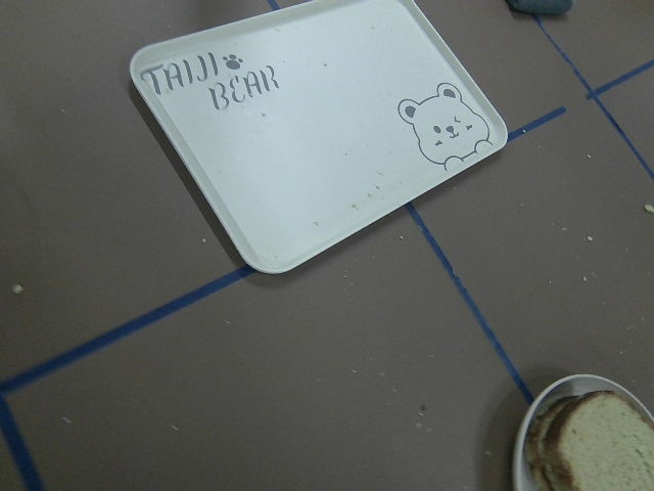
Which is at a greater distance from the camera, pixel (19, 336) or pixel (431, 456)?
pixel (431, 456)
From this vantage point, how far off is pixel (209, 311)?
approx. 41.2 cm
What's the distance to pixel (121, 460) from the camera position?
approx. 35.4 cm
For this photo, is pixel (479, 15) or pixel (119, 135) closer to the camera?
pixel (119, 135)
What depth does the camera see pixel (55, 464) at?
approx. 34.1 cm
Taking depth into account, what's the distance between pixel (55, 464) and pixel (209, 311)?
approx. 15.6 cm
In three-dimensional space, how far apart are pixel (479, 15) and pixel (119, 135)?
approx. 51.1 cm
